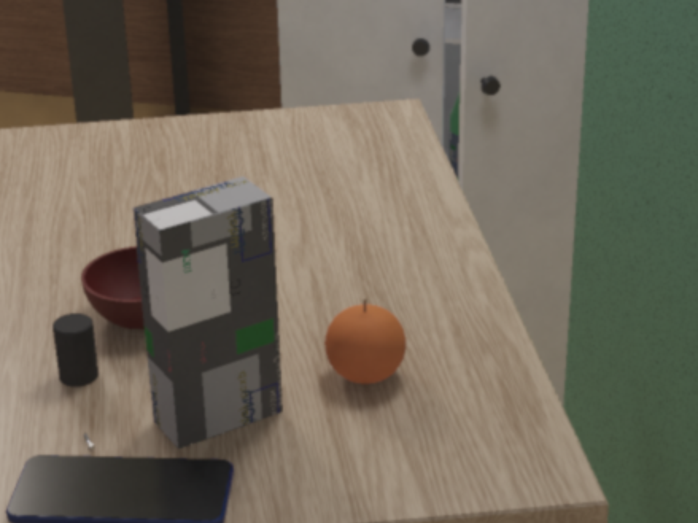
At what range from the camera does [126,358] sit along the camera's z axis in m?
1.164

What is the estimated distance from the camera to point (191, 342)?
1023mm

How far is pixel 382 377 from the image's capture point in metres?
1.111

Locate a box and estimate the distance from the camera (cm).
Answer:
[210, 309], 102.0 cm

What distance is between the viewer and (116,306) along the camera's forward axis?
116.4 centimetres

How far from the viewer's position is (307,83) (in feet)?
7.564

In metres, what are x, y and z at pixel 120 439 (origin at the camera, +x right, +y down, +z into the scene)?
(-0.165, 0.128, 1.068)

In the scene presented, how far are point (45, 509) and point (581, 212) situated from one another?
880mm

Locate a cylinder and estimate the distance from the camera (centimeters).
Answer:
[75,350], 111.2 centimeters

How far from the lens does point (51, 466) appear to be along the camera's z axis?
102.7 centimetres

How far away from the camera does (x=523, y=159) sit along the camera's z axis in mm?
2174

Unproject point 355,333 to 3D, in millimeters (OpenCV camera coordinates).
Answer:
(5, 53, 1097)

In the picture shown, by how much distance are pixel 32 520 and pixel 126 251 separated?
1.036 ft

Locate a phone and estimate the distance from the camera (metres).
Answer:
[123, 492], 1.000 metres

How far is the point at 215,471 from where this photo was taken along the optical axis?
102.0 cm
